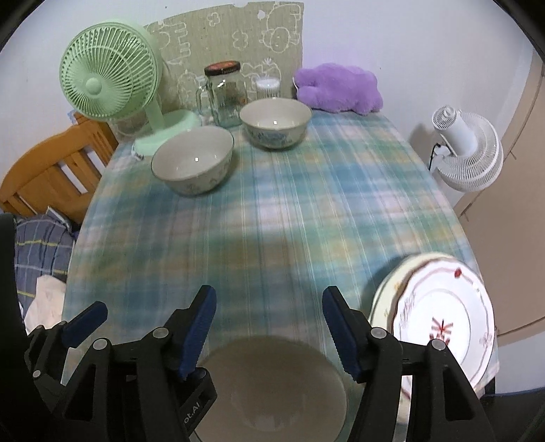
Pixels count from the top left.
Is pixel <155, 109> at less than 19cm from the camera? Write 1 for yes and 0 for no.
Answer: 0
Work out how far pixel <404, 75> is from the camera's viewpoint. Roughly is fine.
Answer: 45cm
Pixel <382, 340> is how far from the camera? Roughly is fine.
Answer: 6cm
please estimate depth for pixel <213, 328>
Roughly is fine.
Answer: 22cm
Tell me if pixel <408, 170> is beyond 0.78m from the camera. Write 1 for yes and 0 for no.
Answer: 0
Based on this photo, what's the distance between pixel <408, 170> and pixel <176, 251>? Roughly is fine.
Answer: 43cm
